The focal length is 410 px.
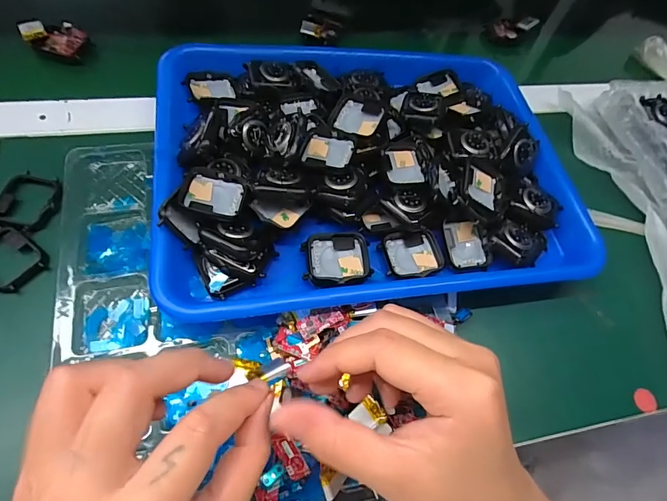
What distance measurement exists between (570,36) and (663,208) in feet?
2.137

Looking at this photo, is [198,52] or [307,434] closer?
[307,434]

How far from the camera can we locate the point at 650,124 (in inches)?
14.27

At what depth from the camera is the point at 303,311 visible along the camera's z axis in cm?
27.7

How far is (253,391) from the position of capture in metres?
0.176

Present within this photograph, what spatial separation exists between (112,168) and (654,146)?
45.9cm

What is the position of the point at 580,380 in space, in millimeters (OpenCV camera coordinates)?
(191, 101, 316)

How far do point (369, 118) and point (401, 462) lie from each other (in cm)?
25.0

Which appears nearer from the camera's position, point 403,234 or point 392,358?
point 392,358

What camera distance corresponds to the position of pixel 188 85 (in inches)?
13.53

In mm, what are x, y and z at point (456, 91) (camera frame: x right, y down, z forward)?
(117, -152, 390)

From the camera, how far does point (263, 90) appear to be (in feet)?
1.129

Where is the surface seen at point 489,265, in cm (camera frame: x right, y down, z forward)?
(11.9, 1.2, 31.1)

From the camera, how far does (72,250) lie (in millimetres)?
282

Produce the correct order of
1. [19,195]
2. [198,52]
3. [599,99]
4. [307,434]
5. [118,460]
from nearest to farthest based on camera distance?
[118,460], [307,434], [19,195], [198,52], [599,99]

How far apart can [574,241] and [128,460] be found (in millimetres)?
328

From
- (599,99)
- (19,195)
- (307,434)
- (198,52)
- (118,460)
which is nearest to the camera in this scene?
(118,460)

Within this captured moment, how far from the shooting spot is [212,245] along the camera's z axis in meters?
0.268

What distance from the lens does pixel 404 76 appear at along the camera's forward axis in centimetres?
39.7

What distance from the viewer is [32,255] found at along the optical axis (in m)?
0.287

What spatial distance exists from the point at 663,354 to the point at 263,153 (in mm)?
346

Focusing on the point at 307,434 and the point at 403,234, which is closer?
the point at 307,434
